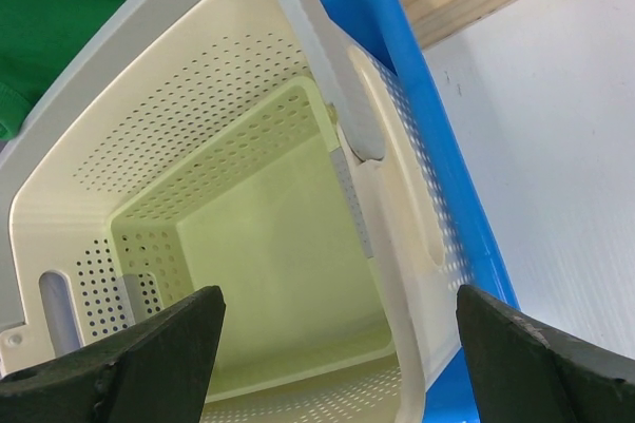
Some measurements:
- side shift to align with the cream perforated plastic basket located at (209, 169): 13 centimetres left
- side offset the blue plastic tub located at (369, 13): 2 centimetres right
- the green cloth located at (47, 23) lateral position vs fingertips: 20 centimetres left
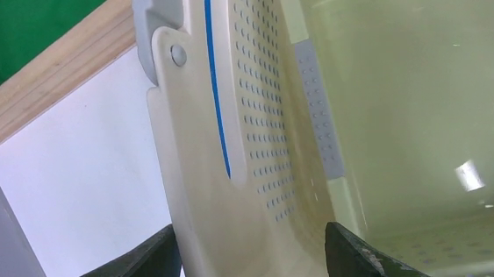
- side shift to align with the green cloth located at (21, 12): 23 centimetres left
